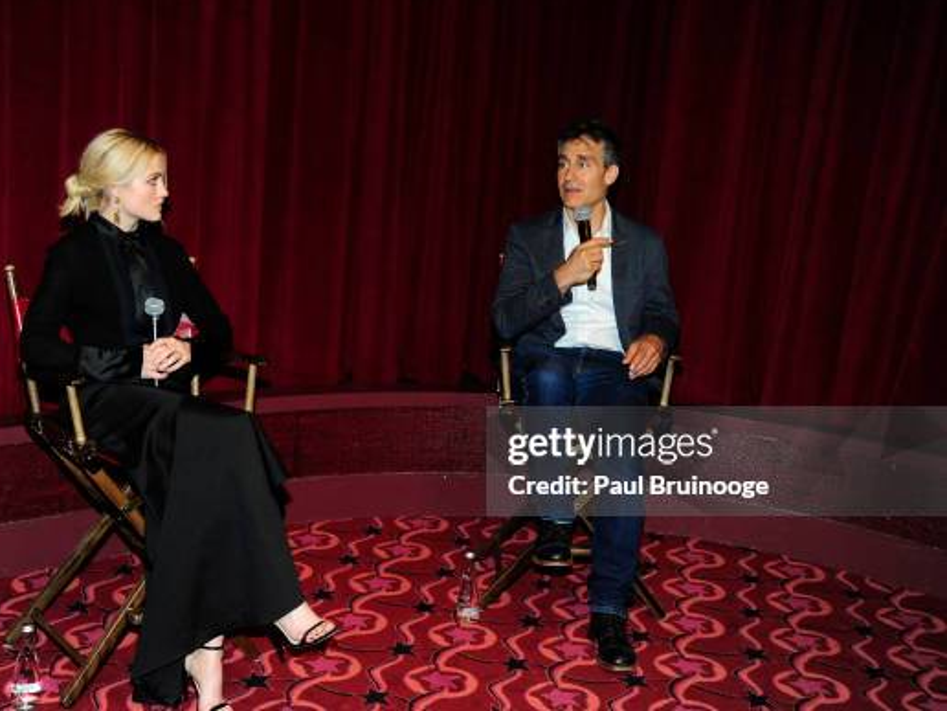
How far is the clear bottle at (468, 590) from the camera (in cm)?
336.9
